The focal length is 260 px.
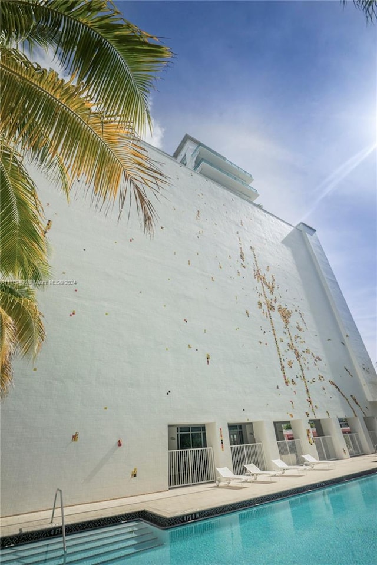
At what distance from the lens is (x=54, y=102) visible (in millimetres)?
2377

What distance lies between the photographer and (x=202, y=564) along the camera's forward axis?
4016mm

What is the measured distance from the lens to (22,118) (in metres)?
2.37

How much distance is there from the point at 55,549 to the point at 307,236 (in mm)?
22303

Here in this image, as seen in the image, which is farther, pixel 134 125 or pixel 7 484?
pixel 7 484

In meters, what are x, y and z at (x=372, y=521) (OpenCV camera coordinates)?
(3.76, 4.87, 5.32)

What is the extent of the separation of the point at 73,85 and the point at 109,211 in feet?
28.4

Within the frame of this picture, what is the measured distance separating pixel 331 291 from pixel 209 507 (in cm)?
1748

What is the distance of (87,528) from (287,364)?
35.2ft

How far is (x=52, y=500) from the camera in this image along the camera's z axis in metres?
6.09

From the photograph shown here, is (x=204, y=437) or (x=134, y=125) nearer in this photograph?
(x=134, y=125)

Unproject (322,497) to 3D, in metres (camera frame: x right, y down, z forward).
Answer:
(3.75, 6.01, 7.29)

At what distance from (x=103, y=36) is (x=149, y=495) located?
9.46 m

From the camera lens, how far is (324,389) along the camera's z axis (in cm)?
1427

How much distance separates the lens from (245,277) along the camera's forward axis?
14.5 meters

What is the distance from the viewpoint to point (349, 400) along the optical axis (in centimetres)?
1513

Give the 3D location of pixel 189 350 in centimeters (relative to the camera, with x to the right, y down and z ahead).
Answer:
(6, 266, 1014)

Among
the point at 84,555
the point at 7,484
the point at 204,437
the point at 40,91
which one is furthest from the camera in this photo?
the point at 204,437

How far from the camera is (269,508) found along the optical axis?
21.3ft

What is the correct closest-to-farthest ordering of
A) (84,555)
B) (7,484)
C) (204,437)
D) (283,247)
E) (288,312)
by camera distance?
1. (84,555)
2. (7,484)
3. (204,437)
4. (288,312)
5. (283,247)

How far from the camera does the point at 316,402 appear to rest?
13.4 metres

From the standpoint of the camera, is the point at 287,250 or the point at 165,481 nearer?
the point at 165,481

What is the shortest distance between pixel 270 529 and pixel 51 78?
8.01 m
